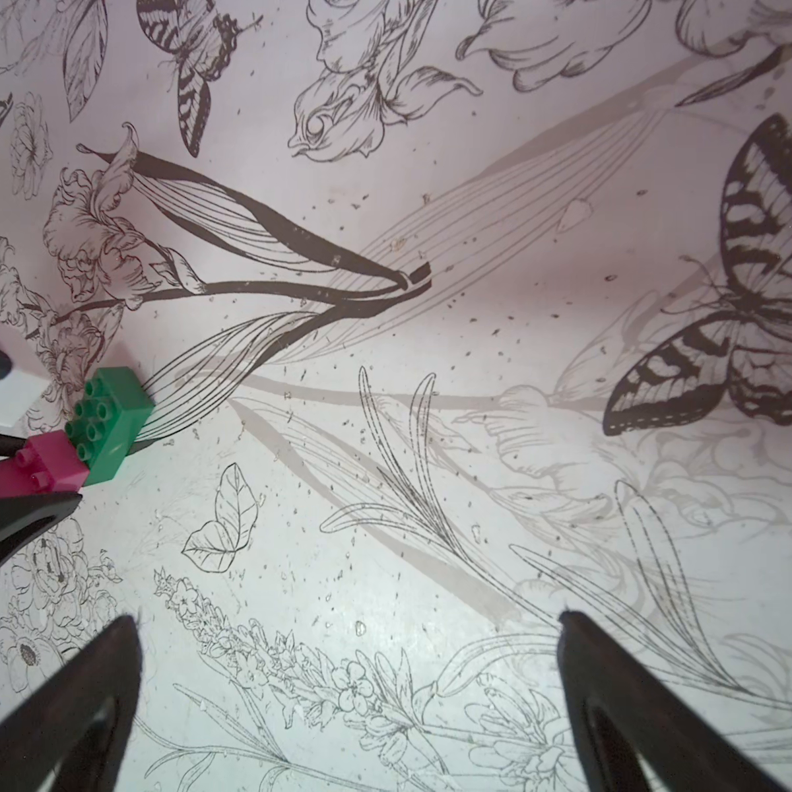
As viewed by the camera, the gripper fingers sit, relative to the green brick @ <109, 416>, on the right.
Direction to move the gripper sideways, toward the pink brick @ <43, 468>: left.
